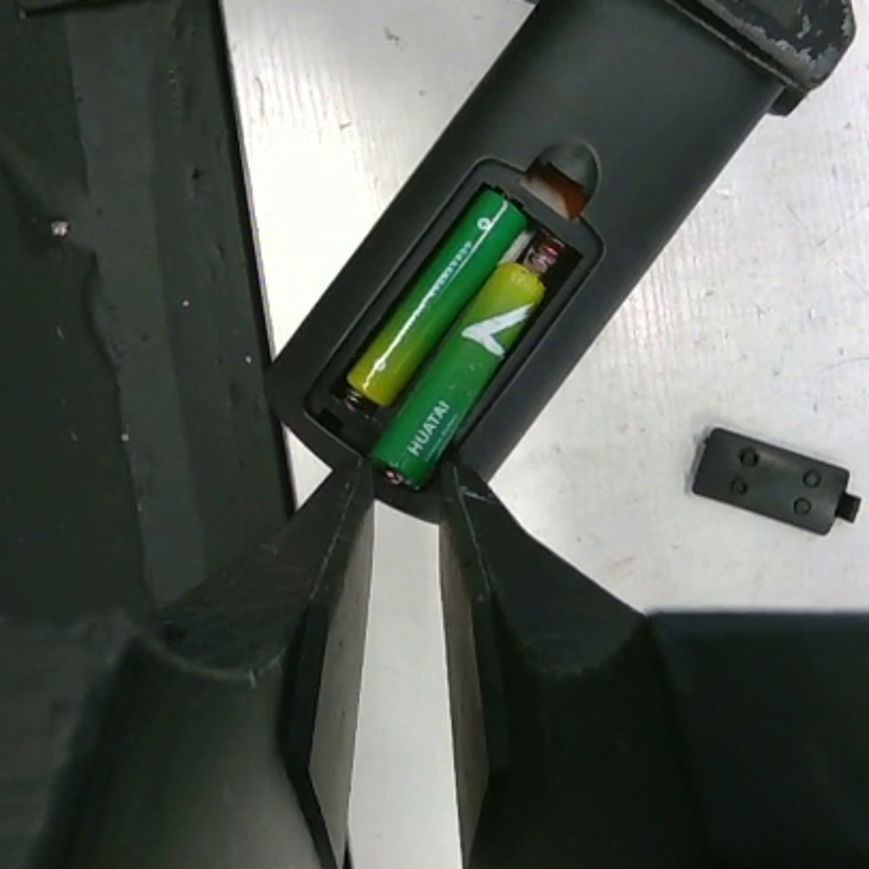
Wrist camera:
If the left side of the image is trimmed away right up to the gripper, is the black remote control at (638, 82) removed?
No
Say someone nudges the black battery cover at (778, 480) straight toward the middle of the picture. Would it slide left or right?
Left
